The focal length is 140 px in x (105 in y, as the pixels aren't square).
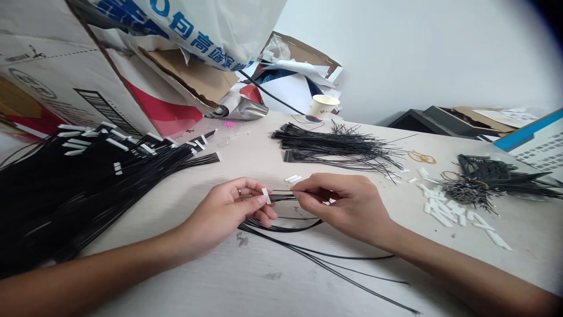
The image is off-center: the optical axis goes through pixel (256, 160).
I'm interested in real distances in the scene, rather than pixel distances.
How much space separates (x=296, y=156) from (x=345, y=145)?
0.459 ft

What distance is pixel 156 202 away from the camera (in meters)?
0.210

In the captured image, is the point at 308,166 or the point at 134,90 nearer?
the point at 134,90

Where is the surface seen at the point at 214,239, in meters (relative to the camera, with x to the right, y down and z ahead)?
(-0.040, 0.099, 0.134)

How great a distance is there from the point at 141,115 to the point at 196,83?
0.114m

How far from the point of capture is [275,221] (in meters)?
0.206

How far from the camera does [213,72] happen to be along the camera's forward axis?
0.289 meters

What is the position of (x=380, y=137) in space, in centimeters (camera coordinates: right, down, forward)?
(32.7, -8.2, 37.7)

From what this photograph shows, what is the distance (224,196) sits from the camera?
0.543 ft

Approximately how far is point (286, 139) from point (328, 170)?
0.431 feet

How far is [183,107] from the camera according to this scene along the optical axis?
28.1 centimetres

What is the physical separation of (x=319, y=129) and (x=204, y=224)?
41.1cm

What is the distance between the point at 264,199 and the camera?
0.187 metres

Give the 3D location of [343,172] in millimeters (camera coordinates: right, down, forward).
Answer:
(181, 33, 296)

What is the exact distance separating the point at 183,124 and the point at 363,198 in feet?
1.124

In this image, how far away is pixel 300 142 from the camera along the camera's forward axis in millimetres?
338

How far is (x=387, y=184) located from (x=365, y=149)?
113 mm

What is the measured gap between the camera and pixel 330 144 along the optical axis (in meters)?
0.345

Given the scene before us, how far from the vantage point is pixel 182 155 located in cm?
25.9
